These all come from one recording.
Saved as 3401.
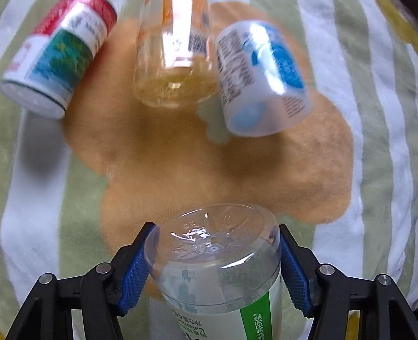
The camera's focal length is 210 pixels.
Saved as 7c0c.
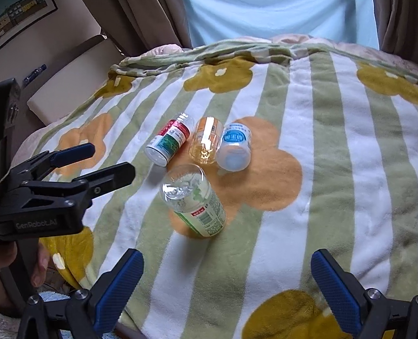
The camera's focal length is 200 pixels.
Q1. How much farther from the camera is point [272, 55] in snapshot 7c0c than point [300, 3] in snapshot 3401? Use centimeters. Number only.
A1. 37.3

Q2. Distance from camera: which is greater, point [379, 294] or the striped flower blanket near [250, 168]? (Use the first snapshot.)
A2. striped flower blanket near [250, 168]

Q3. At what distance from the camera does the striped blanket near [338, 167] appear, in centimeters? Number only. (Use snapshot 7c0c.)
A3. 29.6

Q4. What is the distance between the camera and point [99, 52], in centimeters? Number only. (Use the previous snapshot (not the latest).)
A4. 14.7

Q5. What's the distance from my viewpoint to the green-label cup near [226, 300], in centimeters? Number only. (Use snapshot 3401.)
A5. 7.3

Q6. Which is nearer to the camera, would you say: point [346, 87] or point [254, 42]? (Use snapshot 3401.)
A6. point [254, 42]

